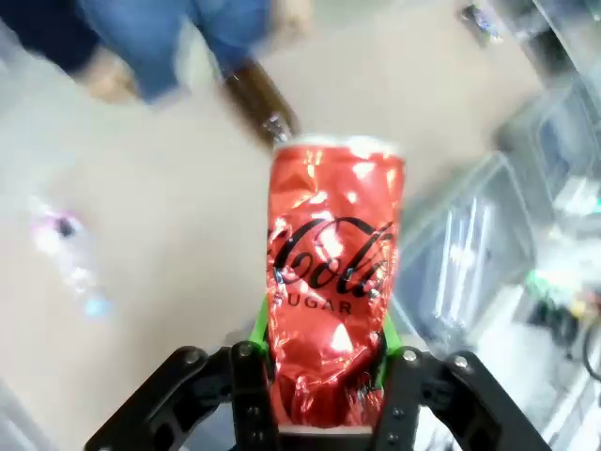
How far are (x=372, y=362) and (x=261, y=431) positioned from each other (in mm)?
53

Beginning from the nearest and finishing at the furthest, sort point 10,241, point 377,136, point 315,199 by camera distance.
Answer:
point 315,199 < point 10,241 < point 377,136

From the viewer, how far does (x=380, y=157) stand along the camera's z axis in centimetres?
10.9

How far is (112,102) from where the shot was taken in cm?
38.6

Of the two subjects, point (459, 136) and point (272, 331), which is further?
point (459, 136)

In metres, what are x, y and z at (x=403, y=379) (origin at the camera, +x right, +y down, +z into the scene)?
(0.031, 0.045, 0.094)

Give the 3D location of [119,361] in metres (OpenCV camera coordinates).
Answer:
(-0.228, 0.165, 0.366)

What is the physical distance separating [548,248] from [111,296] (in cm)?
77.3

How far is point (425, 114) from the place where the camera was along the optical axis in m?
0.506

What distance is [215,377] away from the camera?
10.0cm

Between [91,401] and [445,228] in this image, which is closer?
[91,401]

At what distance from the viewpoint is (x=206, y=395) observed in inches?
3.96

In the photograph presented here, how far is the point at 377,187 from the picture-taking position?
4.30 inches

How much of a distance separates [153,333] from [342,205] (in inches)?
14.25

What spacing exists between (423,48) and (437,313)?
1.475ft

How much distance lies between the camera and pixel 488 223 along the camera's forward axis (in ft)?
1.671

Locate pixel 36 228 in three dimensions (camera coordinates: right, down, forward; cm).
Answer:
(-34.1, -0.2, 34.6)

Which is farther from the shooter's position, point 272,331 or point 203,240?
point 203,240

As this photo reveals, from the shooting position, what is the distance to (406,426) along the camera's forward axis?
76 mm

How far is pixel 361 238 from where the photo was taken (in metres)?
0.111

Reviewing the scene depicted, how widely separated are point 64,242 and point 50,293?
0.069m

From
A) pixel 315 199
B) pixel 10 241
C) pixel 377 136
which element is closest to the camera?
pixel 315 199

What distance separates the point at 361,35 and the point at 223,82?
24.3 centimetres
